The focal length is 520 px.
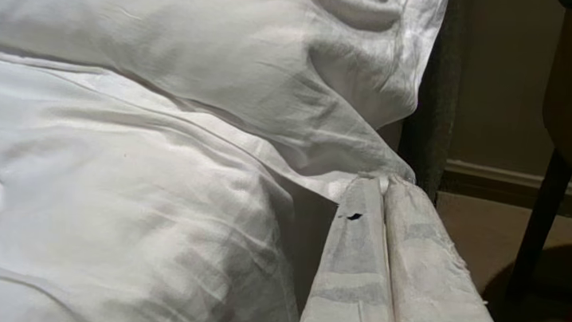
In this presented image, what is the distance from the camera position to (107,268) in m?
0.25

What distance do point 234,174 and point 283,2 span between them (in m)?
0.12

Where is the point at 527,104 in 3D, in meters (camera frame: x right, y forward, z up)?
(0.437, 0.916, 0.103)

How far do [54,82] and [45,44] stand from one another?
1.22 inches

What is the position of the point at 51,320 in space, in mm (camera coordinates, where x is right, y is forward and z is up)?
(-101, 227, -69)

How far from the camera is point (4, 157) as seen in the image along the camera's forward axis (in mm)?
306

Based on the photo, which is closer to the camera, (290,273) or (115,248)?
(115,248)

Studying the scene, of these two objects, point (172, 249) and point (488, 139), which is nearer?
point (172, 249)

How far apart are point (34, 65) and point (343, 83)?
21.1 centimetres

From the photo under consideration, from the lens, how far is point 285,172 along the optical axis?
336mm

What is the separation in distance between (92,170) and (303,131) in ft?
0.42

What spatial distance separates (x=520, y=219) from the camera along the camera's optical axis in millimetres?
1019

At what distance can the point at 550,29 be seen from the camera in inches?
31.66

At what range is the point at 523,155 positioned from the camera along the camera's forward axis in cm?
100.2

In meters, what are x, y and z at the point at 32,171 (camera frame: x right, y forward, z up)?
(-0.137, 0.296, -0.007)

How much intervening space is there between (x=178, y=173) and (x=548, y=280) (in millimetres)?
783

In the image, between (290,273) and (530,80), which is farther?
(530,80)

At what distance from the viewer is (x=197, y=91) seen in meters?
0.34

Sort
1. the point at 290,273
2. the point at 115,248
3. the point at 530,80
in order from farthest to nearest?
the point at 530,80, the point at 290,273, the point at 115,248

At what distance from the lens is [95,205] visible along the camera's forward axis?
0.28 m

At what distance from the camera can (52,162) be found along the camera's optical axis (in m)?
0.30

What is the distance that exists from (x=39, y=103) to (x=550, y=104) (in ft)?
1.39

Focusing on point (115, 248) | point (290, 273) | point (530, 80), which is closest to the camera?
point (115, 248)
